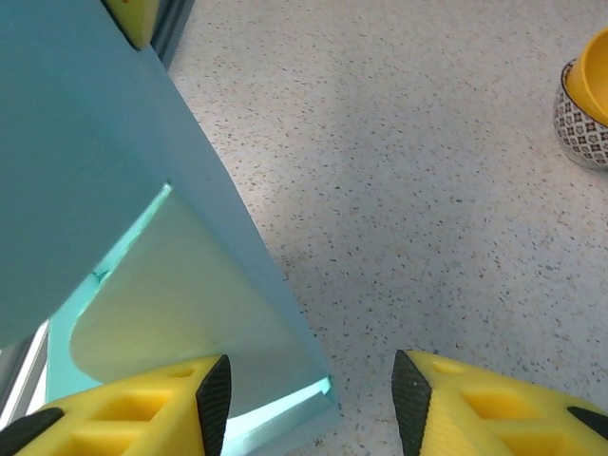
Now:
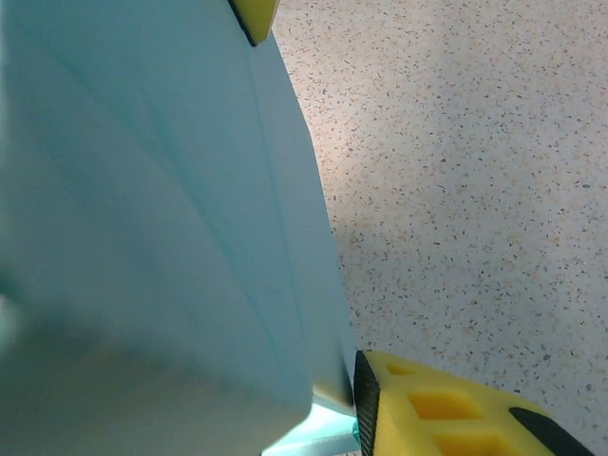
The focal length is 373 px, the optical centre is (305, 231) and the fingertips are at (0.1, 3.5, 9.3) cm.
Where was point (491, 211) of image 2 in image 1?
[381, 228]
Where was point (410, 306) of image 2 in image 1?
[311, 319]
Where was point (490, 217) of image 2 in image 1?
[380, 233]
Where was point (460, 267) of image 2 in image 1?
[355, 279]
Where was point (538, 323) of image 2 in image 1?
[426, 322]
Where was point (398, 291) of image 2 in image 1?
[299, 307]
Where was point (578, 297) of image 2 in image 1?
[459, 296]
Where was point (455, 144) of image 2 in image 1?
[347, 173]
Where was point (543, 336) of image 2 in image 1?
[432, 334]
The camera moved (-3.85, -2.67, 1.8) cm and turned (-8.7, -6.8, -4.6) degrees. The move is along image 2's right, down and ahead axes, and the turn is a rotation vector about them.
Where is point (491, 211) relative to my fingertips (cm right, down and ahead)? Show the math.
Match in image 1: (381, 228)
Lens distortion: small
With the camera's turn undone = (381, 228) rotated by (8.7, 6.8, 4.6) degrees = (432, 178)
Parallax in x = 432 - 491 = -59 px
Pixels from centre = 432 - 305 = 127 px
Depth = (focal length * move right - pixels from centre * move ahead) / parallax = (373 * (-3.85) - 127 * 1.8) / (-59) = (-1436.05 - 228.6) / (-59) = -1664.65 / (-59) = 28.2 cm
Right of the camera = (x - centre x) * depth / focal length = (491 - 305) * 28.2 / 373 = 14.1 cm
Down from the camera = (y - centre y) * depth / focal length = (211 - 231) * 28.2 / 373 = -1.5 cm
From the fingertips = (right, down, depth) - fingertips = (14.1, -1.5, 28.2) - (0.1, 3.5, 9.3) = (14.0, -5.0, 18.9) cm
Between the fingers? no
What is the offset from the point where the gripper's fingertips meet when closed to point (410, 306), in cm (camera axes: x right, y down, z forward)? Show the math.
Match in image 1: (311, 319)
Lens distortion: small
With the camera's turn undone = (311, 319) rotated by (8.7, 6.8, 4.6) degrees = (350, 263)
Parallax in x = 350 - 410 = -60 px
Pixels from centre = 350 - 305 = 45 px
Depth = (focal length * move right - pixels from centre * move ahead) / parallax = (373 * (-3.85) - 45 * 1.8) / (-60) = (-1436.05 - 81) / (-60) = -1517.05 / (-60) = 25.3 cm
Right of the camera = (x - centre x) * depth / focal length = (410 - 305) * 25.3 / 373 = 7.1 cm
Down from the camera = (y - centre y) * depth / focal length = (306 - 231) * 25.3 / 373 = 5.1 cm
From the fingertips = (right, down, depth) - fingertips = (7.1, 5.1, 25.3) - (0.1, 3.5, 9.3) = (7.0, 1.6, 16.0) cm
Between the fingers? no
